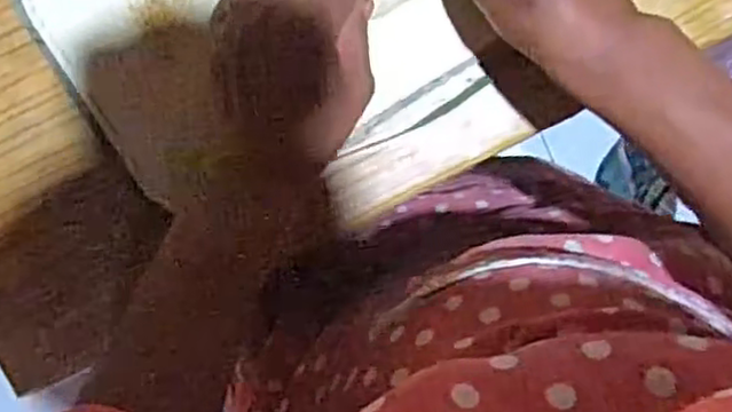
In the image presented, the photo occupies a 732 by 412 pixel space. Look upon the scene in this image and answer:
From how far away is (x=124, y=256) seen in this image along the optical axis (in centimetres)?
45.7

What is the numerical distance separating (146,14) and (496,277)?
0.245m

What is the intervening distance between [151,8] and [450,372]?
28.4cm

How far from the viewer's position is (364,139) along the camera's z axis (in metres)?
0.467

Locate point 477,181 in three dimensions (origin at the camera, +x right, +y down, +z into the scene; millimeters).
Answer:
(87, -21, 637)

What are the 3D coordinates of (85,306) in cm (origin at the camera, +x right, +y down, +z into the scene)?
(-16.8, 5.9, 46.1)

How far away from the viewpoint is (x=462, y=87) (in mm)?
471

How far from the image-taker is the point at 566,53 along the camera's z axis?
1.198 ft

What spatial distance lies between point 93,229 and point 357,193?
15.8cm

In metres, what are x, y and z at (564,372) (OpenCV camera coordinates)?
(0.063, 0.053, 0.264)

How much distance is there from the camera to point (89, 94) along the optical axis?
44.1cm

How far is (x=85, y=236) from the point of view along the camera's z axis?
0.457m

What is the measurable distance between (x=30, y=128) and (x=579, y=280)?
12.39 inches

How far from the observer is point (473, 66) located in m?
0.464

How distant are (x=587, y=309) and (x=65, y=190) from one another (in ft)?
0.976

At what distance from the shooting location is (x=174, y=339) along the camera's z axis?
1.497 feet

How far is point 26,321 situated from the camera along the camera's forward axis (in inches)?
18.28
